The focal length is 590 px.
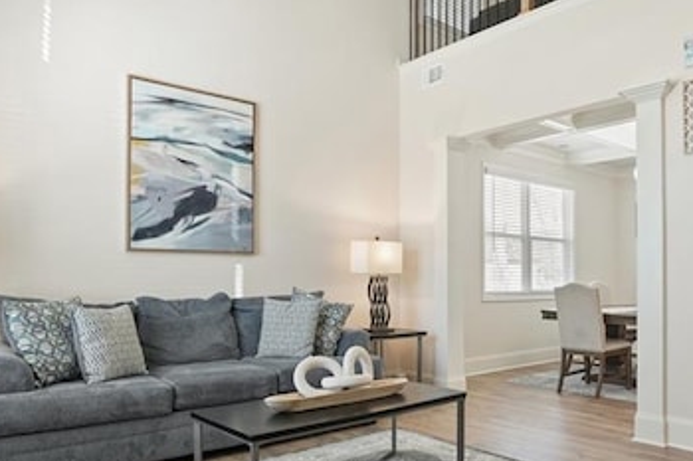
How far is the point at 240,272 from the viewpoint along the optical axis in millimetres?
4716

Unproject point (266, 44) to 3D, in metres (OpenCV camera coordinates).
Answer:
(-0.59, -1.45, 5.05)

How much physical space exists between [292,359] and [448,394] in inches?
57.5

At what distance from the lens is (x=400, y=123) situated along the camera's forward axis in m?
5.72

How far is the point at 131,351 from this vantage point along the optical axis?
3510 millimetres

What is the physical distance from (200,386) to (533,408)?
248 centimetres

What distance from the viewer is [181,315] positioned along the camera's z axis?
13.4 feet

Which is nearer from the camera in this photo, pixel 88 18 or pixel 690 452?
pixel 690 452

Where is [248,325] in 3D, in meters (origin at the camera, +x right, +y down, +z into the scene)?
(-0.67, 0.70, 4.34)

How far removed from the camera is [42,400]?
298 cm

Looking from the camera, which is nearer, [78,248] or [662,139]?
[662,139]

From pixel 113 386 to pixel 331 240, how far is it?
2389mm

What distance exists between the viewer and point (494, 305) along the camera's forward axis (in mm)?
6432

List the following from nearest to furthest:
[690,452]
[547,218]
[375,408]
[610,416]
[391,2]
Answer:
[375,408] < [690,452] < [610,416] < [391,2] < [547,218]

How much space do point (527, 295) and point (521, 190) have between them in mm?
1289

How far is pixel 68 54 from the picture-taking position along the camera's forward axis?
4.23 meters

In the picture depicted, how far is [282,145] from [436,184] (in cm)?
136

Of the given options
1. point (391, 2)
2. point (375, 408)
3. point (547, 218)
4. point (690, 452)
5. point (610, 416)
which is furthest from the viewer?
point (547, 218)

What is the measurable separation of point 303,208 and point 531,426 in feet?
8.38

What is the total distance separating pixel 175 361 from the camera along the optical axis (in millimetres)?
3931

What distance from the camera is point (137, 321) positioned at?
3.98 meters

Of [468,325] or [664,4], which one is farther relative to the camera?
[468,325]

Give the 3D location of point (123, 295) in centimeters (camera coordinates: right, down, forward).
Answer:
(-145, 46, 423)
